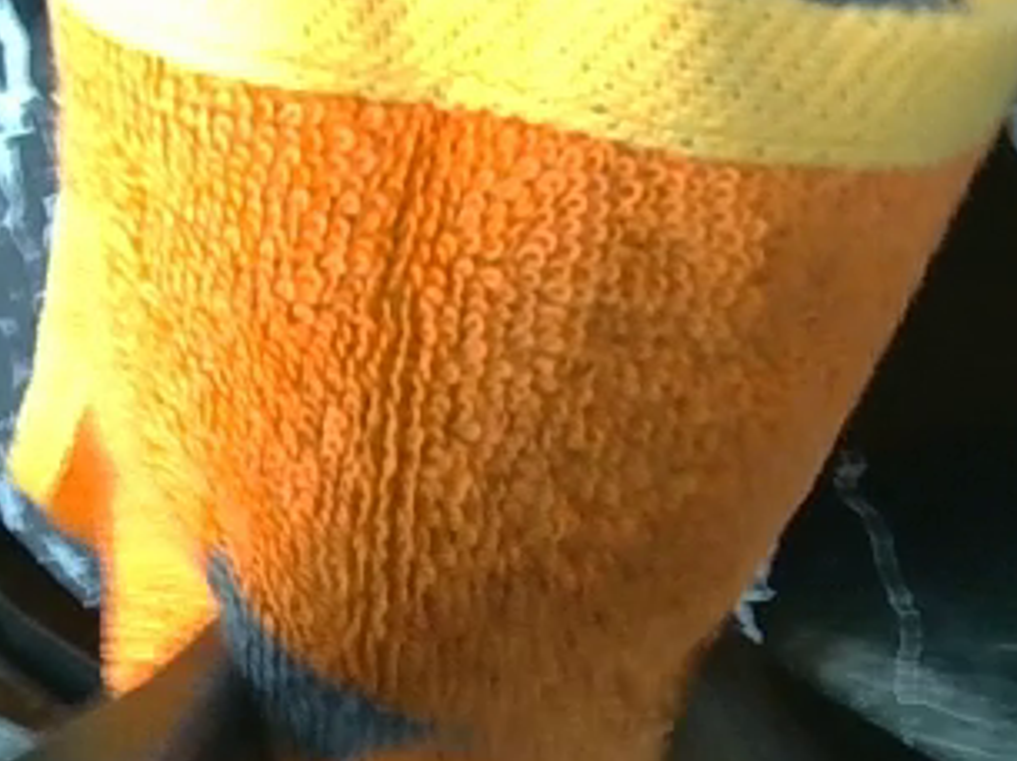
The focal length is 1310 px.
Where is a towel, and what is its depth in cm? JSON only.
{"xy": [528, 125], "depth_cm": 7.8}
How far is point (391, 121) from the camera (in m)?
0.079
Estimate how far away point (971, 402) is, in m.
0.129
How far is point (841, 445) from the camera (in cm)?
14.0
